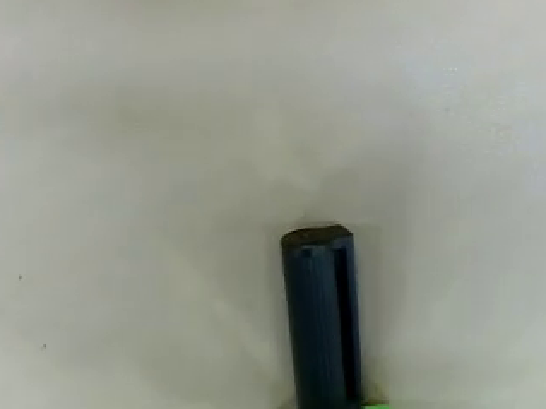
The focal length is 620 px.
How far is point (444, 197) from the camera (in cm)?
13.3
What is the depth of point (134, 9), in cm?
11.7
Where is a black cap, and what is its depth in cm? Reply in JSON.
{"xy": [319, 255], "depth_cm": 12.7}
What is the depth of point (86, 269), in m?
0.137
